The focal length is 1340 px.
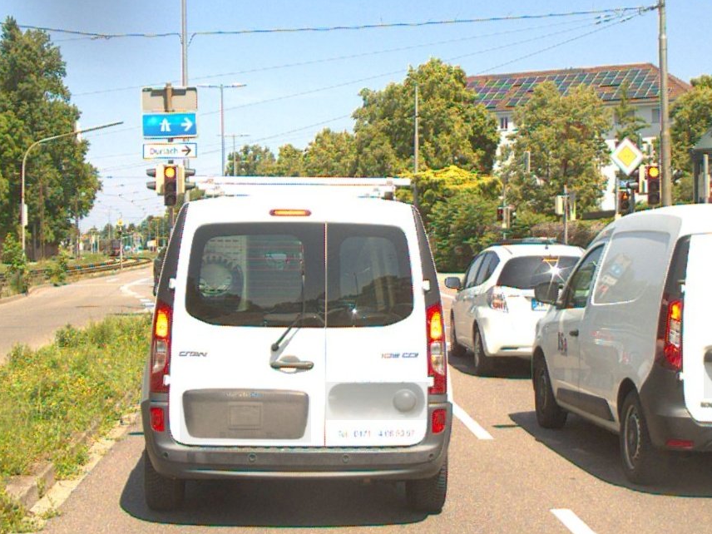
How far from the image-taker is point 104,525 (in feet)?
24.0

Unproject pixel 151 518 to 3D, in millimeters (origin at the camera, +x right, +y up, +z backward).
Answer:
(-1135, -1332, -7474)

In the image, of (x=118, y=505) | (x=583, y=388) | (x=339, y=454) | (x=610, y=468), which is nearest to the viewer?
(x=339, y=454)

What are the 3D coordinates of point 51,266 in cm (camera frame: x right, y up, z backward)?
(-1381, 0, -6049)

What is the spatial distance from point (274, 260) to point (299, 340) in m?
1.95

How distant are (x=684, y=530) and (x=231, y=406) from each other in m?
2.55

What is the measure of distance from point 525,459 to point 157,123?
67.1ft

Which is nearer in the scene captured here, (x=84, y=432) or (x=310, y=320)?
(x=310, y=320)

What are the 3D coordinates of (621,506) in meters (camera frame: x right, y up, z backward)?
(1.57, -1.34, -7.97)

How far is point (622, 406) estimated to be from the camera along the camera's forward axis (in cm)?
931

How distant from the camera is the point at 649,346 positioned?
875 cm

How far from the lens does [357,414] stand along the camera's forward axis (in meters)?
7.28

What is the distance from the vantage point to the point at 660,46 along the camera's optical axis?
43.8 meters

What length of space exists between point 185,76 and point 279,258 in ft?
74.4

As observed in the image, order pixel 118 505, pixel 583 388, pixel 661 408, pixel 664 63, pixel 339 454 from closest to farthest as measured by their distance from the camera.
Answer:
pixel 339 454 < pixel 118 505 < pixel 661 408 < pixel 583 388 < pixel 664 63

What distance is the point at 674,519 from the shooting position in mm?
7722

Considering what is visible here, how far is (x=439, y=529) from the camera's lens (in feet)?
24.3

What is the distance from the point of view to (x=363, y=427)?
7251mm

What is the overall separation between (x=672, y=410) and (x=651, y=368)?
0.37m

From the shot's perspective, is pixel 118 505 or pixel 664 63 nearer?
pixel 118 505

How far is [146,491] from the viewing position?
8.26 meters

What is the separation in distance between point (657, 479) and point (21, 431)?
4.30m

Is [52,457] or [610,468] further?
[610,468]
